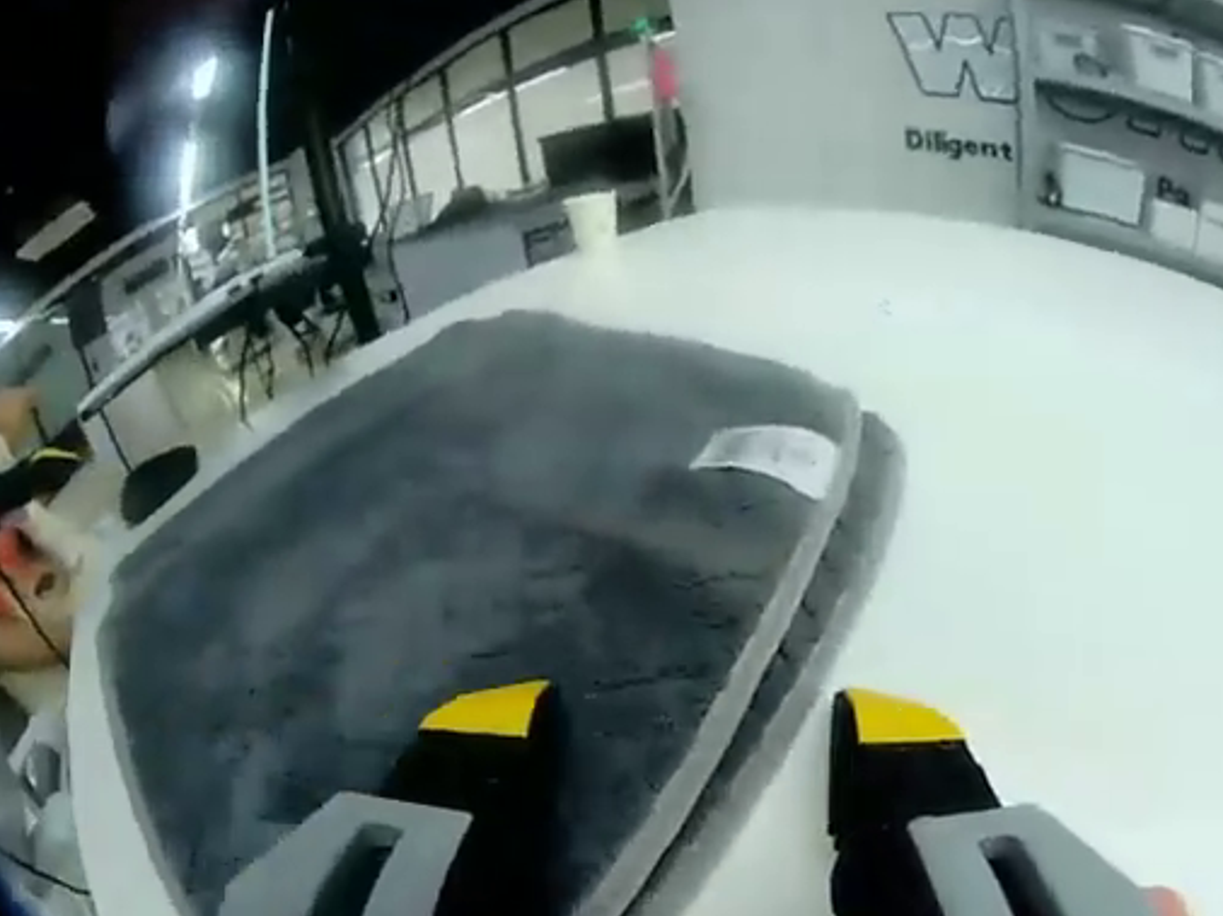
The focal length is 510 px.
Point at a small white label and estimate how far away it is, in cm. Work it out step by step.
Pixel: (767, 455)
Edge pixels: (708, 438), (835, 471)
Size in the image = √((835 - 708)² + (471 - 438)²) = 131 px
Physical size ≈ 5.3 cm
Depth = focal length × physical size / size in the image = 510 × 5.3 / 131 = 20.6 cm
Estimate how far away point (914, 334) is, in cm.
31.6
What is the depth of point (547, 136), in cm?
314.2
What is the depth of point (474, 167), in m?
3.85
